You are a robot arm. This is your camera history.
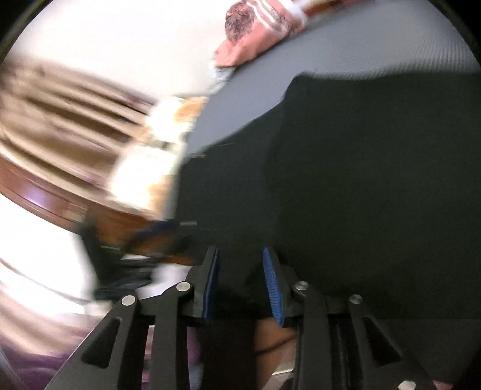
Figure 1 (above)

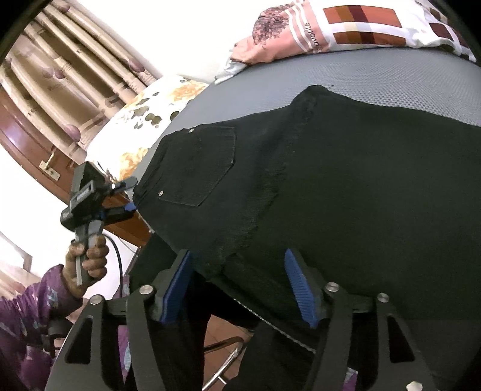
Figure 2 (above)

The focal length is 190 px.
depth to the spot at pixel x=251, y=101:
32.2cm.
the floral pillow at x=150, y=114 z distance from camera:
64.8cm.
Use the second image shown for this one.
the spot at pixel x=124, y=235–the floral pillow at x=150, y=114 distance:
90.4cm.
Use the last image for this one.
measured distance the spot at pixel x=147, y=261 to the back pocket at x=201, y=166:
16.5cm.
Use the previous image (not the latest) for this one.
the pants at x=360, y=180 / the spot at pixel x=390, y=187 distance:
2.3cm.
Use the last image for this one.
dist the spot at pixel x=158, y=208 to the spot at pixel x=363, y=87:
34.0cm.
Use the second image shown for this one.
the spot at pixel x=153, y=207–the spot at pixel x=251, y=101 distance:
26.5cm.
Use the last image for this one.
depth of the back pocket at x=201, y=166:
22.4cm.
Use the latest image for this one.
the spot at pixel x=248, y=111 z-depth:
30.1cm.
